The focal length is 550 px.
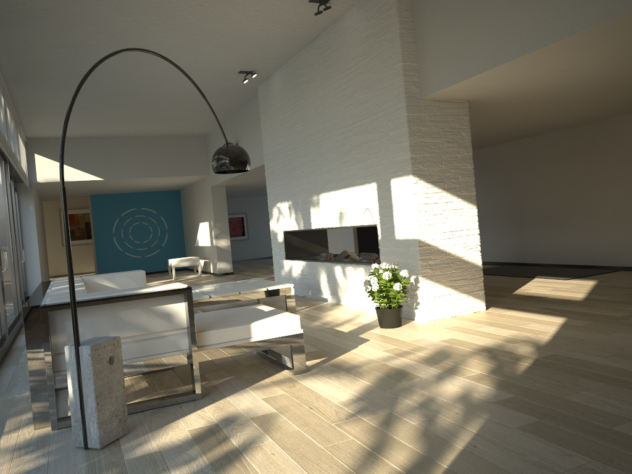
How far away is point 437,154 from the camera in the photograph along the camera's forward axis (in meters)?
4.88

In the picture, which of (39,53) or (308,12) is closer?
(308,12)

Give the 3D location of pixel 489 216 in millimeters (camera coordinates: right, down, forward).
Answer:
(2876, -216, 9092)

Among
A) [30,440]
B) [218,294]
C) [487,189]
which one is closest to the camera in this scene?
[30,440]

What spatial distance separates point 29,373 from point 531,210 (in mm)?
7272

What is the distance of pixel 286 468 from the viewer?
213 cm

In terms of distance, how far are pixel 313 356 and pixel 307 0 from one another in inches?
131

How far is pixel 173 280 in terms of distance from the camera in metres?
11.8

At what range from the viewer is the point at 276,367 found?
3.67 m

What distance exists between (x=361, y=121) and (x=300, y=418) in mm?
3478

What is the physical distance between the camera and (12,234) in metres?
6.82

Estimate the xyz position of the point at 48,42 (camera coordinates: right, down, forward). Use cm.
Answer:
(-277, -194, 567)

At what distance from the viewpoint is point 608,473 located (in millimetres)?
1866

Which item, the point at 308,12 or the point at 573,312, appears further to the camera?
the point at 308,12

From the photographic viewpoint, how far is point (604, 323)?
4.13 m

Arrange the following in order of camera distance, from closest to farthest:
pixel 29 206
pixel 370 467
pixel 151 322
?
1. pixel 370 467
2. pixel 151 322
3. pixel 29 206

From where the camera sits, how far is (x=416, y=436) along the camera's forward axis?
7.61ft

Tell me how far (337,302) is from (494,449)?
4181mm

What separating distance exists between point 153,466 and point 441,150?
3.61m

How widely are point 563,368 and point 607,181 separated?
4.83 meters

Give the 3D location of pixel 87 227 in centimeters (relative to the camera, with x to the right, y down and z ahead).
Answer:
(-730, -8, 1752)

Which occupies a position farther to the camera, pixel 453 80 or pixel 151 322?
pixel 453 80

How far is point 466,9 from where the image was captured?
4191mm
